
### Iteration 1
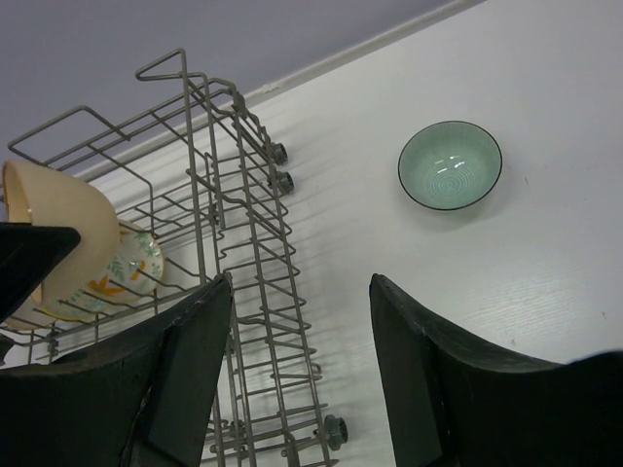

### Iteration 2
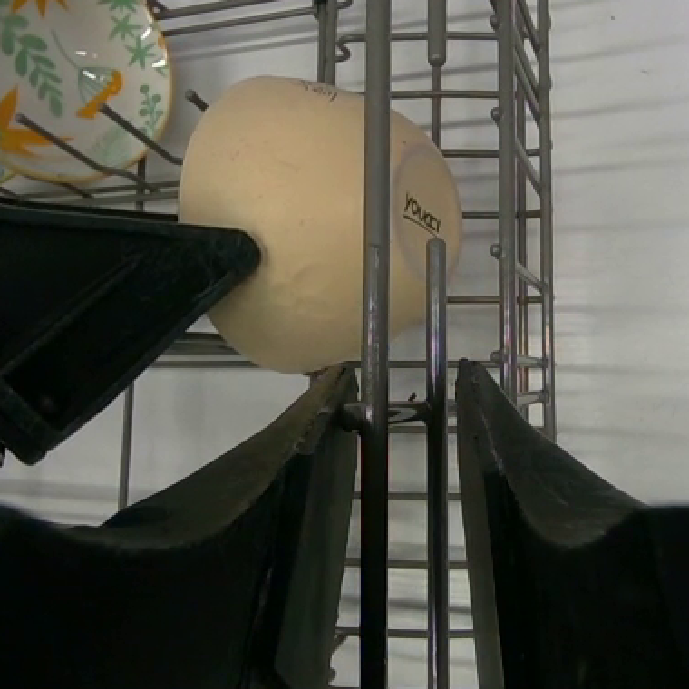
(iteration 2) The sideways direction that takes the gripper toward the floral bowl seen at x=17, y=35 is left.
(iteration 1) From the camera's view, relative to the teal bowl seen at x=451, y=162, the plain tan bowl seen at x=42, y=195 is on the left.
